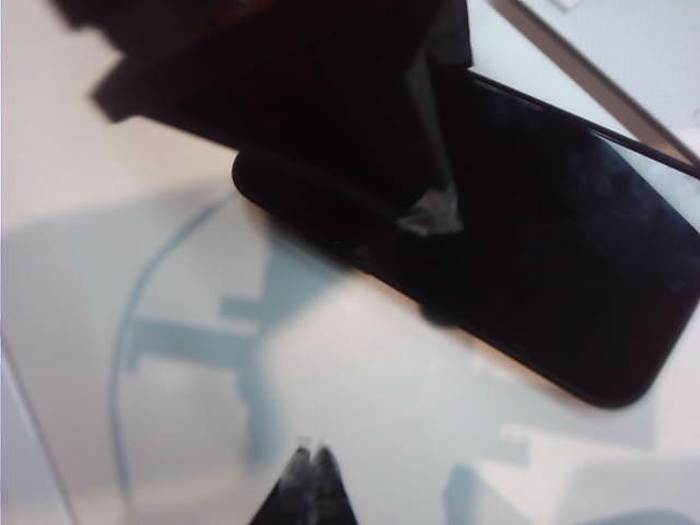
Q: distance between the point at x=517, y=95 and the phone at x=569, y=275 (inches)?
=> approx. 2.7 inches
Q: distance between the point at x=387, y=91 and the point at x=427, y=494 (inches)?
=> approx. 5.3 inches
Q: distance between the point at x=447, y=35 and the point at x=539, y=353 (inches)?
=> approx. 4.3 inches
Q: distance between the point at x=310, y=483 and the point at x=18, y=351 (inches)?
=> approx. 5.7 inches
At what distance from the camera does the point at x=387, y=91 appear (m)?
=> approx. 0.087 metres
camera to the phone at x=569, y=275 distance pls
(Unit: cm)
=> approx. 16.2 centimetres
